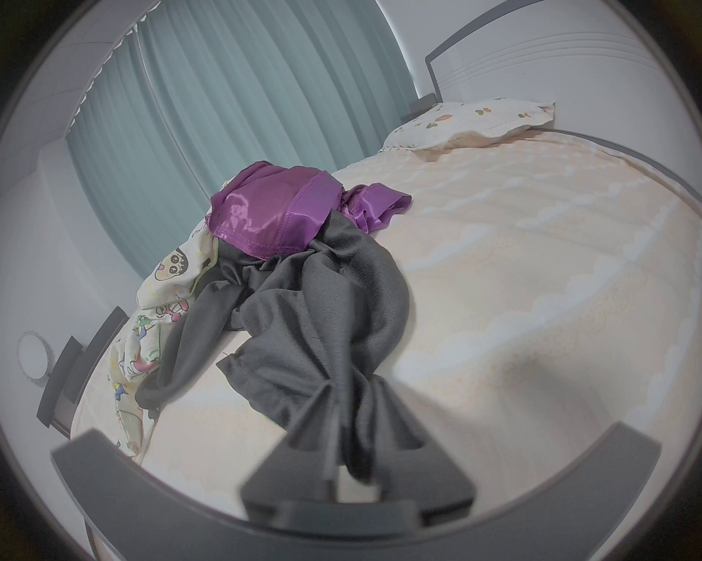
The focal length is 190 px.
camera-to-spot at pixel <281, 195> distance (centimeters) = 18.8
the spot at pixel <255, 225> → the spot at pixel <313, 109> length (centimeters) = 133.7
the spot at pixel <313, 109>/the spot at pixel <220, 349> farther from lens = spot at pixel <313, 109>
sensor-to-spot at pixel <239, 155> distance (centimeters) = 108.0
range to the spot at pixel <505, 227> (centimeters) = 12.4
